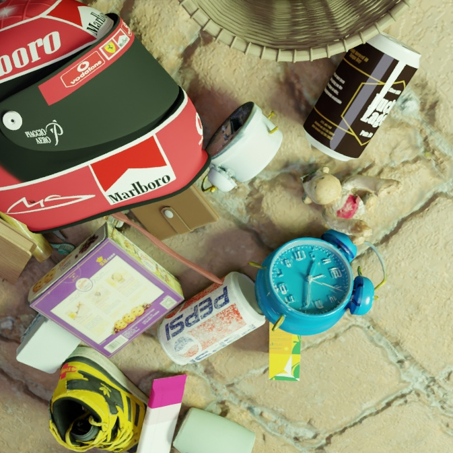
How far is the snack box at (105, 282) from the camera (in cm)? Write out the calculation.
Opposite edges: (64, 329), (149, 255)
Real size ≈ 14.7 cm
Apparent size = √((149 - 64)² + (329 - 255)²) = 113 px
Focal length ≈ 620 px
Depth = focal length × real size / apparent size = 620 × 14.7 / 113 = 80.7 cm
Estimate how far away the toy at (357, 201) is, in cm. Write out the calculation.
Opposite edges: (302, 187), (371, 228)
Real size ≈ 9.3 cm
Apparent size = √((371 - 302)² + (228 - 187)²) = 80 px
Depth = focal length × real size / apparent size = 620 × 9.3 / 80 = 72.1 cm
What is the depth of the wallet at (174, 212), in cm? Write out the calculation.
Opposite edges: (143, 227), (209, 202)
Real size ≈ 8.6 cm
Apparent size = √((209 - 143)² + (227 - 202)²) = 71 px
Depth = focal length × real size / apparent size = 620 × 8.6 / 71 = 75.1 cm
